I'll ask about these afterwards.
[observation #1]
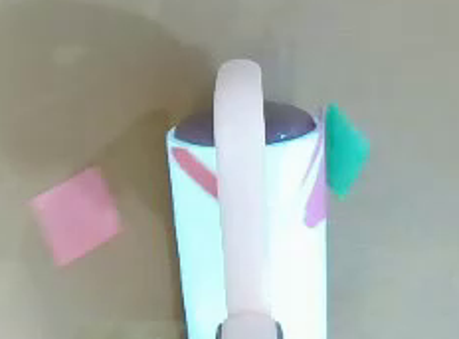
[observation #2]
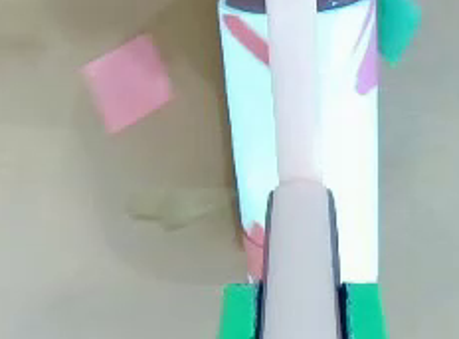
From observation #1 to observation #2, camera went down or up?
Down.
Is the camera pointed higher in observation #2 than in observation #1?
No.
